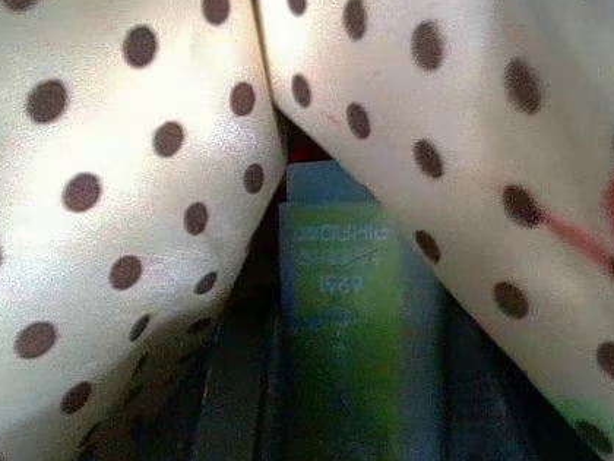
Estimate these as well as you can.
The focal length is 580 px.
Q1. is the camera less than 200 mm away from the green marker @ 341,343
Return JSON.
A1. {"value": true}

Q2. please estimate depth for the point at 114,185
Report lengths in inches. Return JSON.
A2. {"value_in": 2.7}

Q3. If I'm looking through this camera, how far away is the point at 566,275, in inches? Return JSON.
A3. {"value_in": 2.5}

